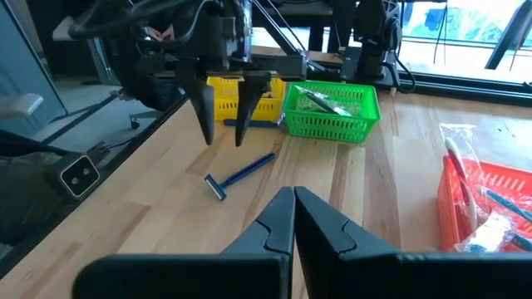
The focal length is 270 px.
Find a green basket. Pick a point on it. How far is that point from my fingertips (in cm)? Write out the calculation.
Where the fingertips would meet: pixel (297, 195), depth ~ 10.9 cm
Green basket: pixel (314, 124), depth ~ 44.3 cm
Ahead = object depth - fingertip depth = 44.3 - 10.9 = 33.4 cm
Right of the fingertips ~ 6.1 cm
Down from the fingertips ~ -5.9 cm
Total distance = sqrt(ahead**2 + right**2 + down**2) = sqrt(33.4**2 + 6.1**2 + (-5.9)**2) = 34.5 cm
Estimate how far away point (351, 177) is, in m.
0.393
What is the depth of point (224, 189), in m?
0.375
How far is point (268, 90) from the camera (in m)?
0.299
